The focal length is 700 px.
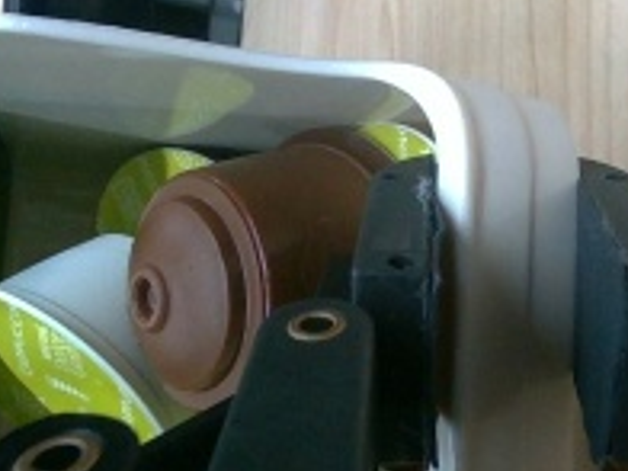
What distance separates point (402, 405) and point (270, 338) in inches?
0.71

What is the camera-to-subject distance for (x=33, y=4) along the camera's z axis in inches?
39.51

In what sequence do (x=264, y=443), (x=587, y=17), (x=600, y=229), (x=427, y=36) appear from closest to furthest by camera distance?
(x=264, y=443) < (x=600, y=229) < (x=587, y=17) < (x=427, y=36)

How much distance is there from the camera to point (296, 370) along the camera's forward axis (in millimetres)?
64

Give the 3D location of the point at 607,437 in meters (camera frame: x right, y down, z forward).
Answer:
(0.033, 0.023, 0.074)

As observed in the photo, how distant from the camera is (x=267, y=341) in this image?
68 mm

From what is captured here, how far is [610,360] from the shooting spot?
0.07 m

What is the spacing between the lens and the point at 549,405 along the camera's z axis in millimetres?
87

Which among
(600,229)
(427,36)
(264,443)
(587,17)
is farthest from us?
(427,36)

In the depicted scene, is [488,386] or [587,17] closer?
[488,386]

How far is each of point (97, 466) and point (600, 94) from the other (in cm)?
12.9

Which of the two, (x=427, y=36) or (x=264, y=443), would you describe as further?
(x=427, y=36)

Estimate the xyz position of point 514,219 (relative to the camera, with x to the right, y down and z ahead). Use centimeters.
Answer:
(2.5, -0.2, 8.5)

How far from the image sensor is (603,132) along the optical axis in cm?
14.6

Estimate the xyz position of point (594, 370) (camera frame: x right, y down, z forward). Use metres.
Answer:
(0.033, 0.016, 0.079)

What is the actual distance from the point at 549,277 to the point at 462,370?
1.7 centimetres

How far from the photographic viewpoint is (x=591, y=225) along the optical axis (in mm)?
82

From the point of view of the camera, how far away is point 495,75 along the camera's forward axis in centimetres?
19.0

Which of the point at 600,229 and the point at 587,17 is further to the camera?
the point at 587,17

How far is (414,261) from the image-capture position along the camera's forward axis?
0.07m

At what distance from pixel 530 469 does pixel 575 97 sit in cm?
9.9

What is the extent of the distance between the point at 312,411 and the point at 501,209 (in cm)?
3.8
